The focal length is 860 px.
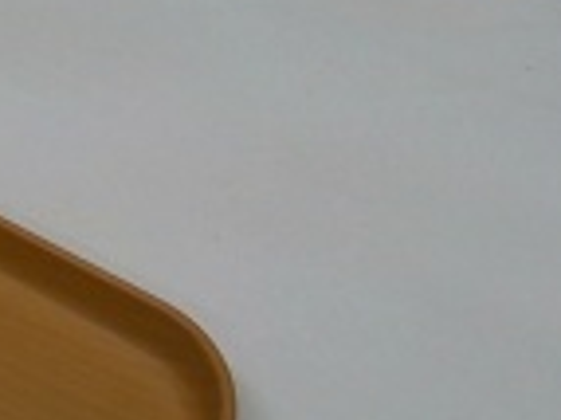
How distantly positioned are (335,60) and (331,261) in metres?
0.118

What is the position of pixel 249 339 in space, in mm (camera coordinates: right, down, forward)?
(-8, 33, 218)

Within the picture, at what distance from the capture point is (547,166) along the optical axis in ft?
1.002

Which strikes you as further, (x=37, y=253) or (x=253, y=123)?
(x=253, y=123)

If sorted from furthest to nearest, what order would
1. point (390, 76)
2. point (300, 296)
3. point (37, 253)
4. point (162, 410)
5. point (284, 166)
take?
point (390, 76), point (284, 166), point (300, 296), point (37, 253), point (162, 410)

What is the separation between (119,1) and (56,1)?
0.085 feet

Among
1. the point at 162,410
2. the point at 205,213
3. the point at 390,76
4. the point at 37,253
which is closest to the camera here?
the point at 162,410

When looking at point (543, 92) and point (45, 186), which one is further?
point (543, 92)

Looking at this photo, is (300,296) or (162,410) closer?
(162,410)

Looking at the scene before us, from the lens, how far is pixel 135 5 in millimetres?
356

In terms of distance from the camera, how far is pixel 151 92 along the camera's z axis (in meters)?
0.305

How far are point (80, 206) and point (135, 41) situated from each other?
0.347 ft

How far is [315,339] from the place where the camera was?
0.729ft

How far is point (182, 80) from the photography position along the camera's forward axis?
31.4 cm

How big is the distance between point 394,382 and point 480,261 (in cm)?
5.8

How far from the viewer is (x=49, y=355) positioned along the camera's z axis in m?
0.196

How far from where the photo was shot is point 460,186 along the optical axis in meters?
0.288

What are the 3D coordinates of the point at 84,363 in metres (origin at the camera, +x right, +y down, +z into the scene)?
(-0.046, 0.036, 0.196)

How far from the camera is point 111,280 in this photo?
0.679 ft

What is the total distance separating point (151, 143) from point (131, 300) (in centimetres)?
8.8

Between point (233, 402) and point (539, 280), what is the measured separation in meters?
0.109

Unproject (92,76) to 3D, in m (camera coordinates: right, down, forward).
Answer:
(-0.068, -0.049, 0.307)

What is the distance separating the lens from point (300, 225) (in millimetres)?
258
